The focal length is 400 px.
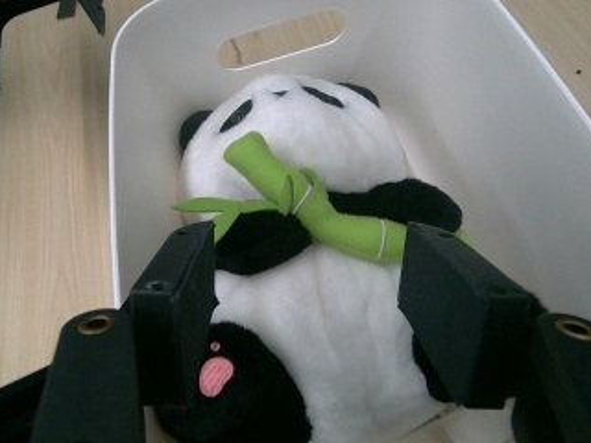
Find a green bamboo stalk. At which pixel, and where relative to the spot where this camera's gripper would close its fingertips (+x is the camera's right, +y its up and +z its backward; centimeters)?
(294,189), offset (-0.2, 2.0, -5.8)

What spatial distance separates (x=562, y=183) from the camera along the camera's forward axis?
0.574 feet

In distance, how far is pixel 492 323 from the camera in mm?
71

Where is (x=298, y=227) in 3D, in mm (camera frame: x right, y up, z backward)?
(1, -3, -174)

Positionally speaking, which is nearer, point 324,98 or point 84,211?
point 324,98

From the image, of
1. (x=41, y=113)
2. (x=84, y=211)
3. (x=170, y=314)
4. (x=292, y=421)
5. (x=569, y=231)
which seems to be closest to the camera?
(x=170, y=314)

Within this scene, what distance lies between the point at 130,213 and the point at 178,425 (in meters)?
0.09

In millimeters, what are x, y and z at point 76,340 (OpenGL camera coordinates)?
(-34, -19, -60)

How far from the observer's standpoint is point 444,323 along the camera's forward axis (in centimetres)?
8.4

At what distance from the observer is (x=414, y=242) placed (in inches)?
3.87

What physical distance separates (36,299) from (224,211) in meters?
0.23

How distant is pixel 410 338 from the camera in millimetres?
172

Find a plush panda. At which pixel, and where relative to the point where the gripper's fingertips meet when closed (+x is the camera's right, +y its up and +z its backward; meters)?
[322,323], offset (0.009, -0.036, -0.054)

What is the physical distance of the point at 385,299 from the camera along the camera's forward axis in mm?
174

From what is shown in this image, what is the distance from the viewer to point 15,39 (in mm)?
449

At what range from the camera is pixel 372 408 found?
169mm

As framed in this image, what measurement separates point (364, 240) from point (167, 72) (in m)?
0.16

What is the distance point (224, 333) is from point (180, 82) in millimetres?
173

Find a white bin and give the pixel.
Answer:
[525,139]

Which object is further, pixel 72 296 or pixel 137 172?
pixel 72 296
